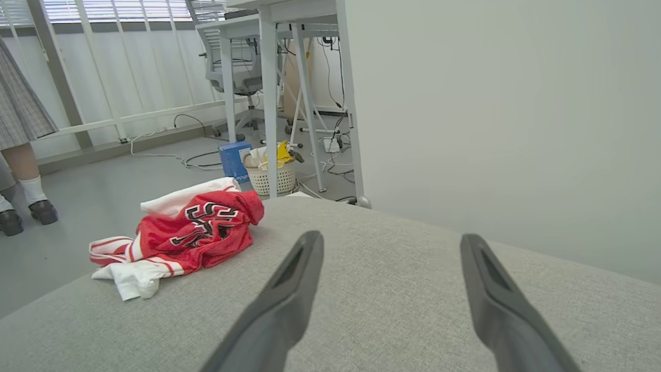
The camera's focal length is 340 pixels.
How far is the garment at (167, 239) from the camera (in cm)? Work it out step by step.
Actual size ≈ 22.9 cm
Edges: (92, 276), (257, 196)
Size in pixels = √((257 - 92)² + (276 - 196)²) = 183 px
Distance = focal length · actual size / size in pixels = 340 · 22.9 / 183 = 42.5 cm
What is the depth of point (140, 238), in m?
0.420
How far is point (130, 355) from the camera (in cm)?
30.2
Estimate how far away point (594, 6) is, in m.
0.446
